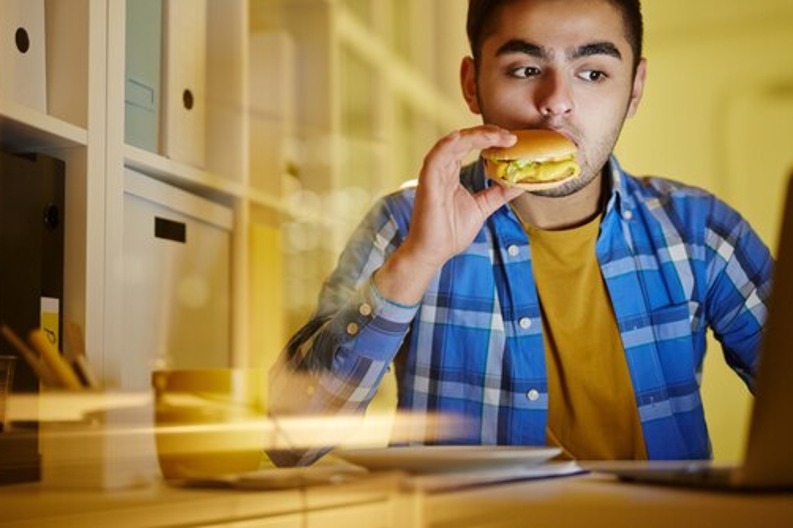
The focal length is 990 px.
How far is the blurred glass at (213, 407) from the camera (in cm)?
81.4
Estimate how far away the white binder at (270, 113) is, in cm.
192.7
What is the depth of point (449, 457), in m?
0.695
